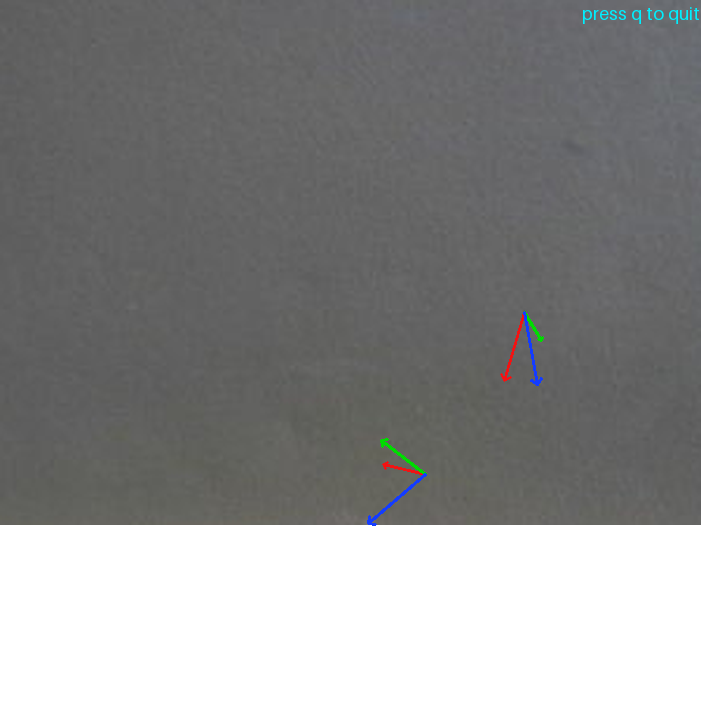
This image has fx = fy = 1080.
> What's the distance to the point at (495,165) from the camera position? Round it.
I'd estimate 17 cm.
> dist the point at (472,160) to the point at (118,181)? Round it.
My estimate is 6 cm.
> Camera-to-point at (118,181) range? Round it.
About 17 cm from the camera.
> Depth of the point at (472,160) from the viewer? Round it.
Depth: 17 cm.
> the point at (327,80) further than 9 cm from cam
Yes.
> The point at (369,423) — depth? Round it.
Its depth is about 17 cm.
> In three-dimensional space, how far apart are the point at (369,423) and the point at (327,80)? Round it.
Close to 5 cm.
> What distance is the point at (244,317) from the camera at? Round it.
17 cm or so.
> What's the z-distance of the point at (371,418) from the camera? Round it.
About 17 cm.
